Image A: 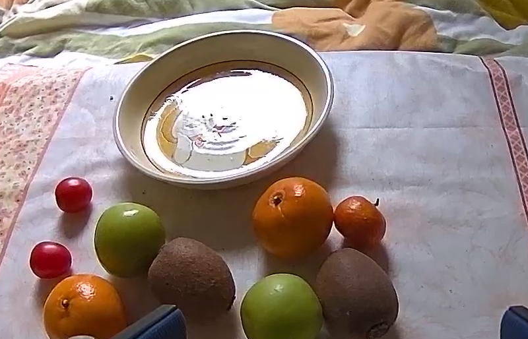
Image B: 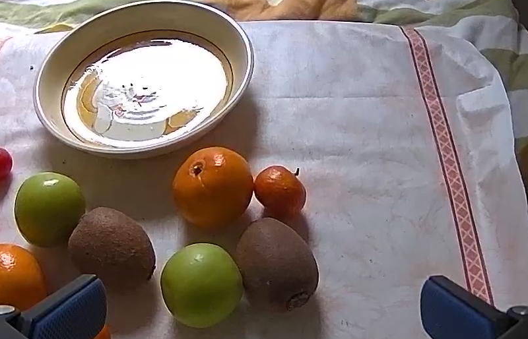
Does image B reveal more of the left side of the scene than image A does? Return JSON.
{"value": "no"}

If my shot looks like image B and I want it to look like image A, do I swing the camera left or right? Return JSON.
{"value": "left"}

